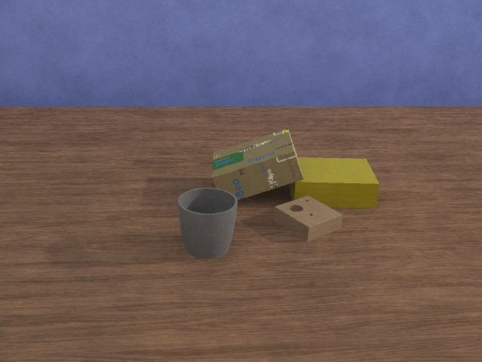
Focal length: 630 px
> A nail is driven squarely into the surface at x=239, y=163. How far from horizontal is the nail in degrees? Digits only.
69
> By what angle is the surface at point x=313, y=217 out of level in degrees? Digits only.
1
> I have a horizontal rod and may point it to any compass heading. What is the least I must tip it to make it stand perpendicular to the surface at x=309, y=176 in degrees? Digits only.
90
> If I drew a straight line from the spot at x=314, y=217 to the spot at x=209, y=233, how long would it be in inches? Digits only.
5.7
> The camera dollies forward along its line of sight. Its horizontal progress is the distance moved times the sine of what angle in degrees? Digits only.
65
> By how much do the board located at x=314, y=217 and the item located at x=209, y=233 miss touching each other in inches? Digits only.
3.0
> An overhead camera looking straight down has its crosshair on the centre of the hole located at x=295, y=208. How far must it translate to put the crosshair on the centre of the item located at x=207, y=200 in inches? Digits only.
4.9
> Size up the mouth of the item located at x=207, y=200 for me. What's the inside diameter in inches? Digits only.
2.4
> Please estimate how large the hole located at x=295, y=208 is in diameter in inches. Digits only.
0.7
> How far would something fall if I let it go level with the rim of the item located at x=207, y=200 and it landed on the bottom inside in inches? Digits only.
2.2
